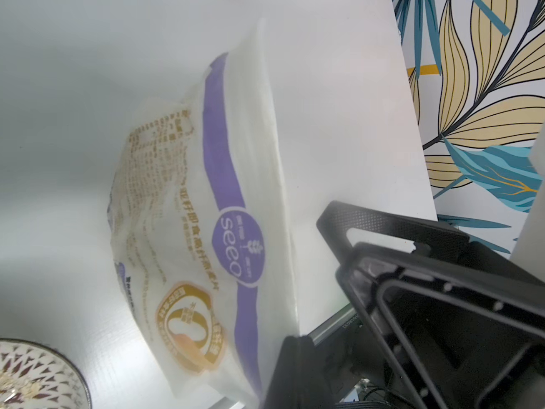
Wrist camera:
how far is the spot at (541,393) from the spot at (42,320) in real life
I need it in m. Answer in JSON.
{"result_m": 0.294}
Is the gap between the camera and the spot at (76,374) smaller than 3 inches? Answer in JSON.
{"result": false}
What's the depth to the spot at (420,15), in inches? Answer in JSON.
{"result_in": 18.5}
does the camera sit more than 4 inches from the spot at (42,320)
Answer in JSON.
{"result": true}
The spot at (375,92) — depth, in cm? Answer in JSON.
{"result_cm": 42.7}
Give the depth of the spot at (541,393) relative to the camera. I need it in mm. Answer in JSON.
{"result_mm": 84}
